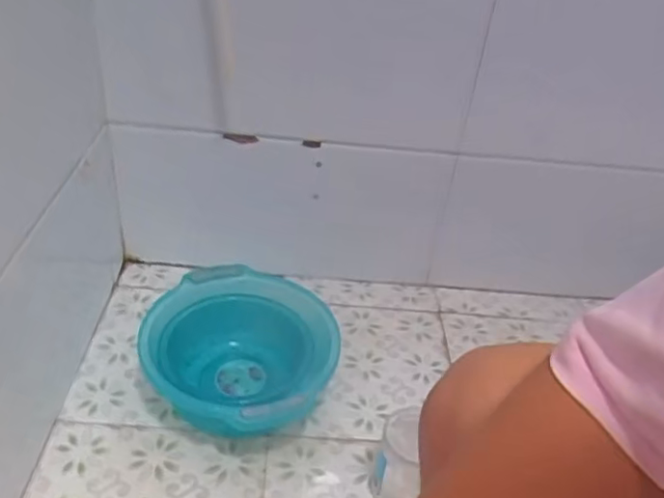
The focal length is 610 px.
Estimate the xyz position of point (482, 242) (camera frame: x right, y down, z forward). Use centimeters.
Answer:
(31.0, -1.3, 126.3)

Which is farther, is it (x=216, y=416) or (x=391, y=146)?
(x=391, y=146)

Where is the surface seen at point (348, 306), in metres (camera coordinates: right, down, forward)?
(0.033, 0.111, 1.183)

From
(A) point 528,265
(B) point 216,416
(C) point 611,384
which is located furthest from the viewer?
(A) point 528,265

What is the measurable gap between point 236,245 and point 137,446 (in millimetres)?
542

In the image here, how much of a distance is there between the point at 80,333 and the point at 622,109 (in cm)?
100.8

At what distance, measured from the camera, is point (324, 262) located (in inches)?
53.27

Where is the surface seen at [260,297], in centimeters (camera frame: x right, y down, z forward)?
(-12.3, 8.3, 104.3)

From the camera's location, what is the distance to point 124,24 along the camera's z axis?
0.981 metres

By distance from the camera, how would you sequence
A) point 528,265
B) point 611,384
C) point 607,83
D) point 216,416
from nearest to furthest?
1. point 611,384
2. point 216,416
3. point 607,83
4. point 528,265

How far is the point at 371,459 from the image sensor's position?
2.927ft

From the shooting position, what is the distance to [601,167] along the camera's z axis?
114.0 centimetres

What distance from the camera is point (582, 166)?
1.124 metres

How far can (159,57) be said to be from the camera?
1.031m

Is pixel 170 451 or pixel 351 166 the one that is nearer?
pixel 170 451

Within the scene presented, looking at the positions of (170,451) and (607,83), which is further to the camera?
(607,83)

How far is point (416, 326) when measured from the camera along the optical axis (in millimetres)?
1148

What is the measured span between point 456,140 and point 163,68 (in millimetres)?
515

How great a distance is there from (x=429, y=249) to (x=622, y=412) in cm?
103.2

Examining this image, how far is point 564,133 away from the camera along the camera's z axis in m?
1.052

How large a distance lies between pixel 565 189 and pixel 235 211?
647 millimetres

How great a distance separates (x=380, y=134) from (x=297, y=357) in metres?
0.400

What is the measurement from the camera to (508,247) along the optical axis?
1273 millimetres
